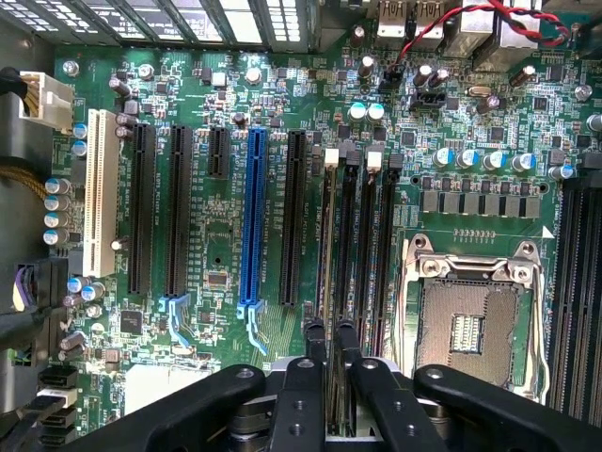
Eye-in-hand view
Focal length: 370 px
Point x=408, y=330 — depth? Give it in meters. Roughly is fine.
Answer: 0.20 meters.
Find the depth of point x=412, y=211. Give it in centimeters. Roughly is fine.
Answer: 20 centimeters.
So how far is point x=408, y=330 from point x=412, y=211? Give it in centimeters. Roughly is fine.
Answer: 6 centimeters.
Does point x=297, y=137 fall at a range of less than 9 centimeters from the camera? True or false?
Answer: False.
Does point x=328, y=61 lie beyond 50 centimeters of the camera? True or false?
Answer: False.
